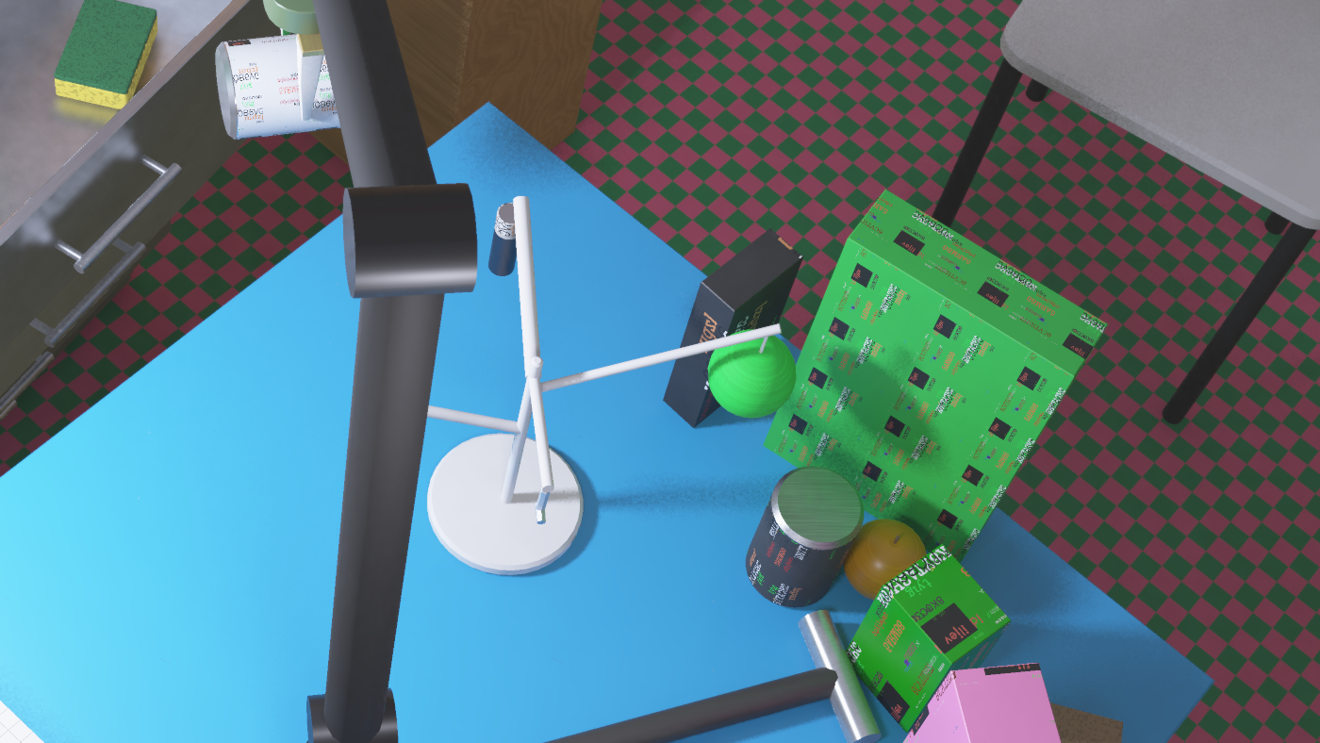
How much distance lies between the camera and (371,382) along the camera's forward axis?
114.4 centimetres

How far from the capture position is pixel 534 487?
1.777 meters

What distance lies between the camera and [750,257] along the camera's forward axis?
1.731 meters

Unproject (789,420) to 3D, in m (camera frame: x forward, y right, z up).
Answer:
(1.802, 0.107, -0.040)

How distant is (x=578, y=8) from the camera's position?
2.667m

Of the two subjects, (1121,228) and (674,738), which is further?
(1121,228)

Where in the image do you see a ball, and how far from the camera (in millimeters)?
[752,376], 1616 millimeters

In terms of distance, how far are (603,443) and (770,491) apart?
0.145 meters

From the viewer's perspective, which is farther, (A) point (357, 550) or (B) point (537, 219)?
(B) point (537, 219)

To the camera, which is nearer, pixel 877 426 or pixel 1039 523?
pixel 877 426

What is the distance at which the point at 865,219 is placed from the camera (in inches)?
63.46

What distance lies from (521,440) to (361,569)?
0.383 meters

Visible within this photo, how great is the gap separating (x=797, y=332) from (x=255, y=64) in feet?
4.229

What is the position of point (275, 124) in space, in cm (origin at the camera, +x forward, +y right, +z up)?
(165.2, -29.0, 18.6)

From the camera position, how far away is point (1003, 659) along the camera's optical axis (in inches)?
70.09

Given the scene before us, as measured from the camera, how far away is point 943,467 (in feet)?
5.673

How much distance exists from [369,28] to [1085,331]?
633mm

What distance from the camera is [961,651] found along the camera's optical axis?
1.629 metres
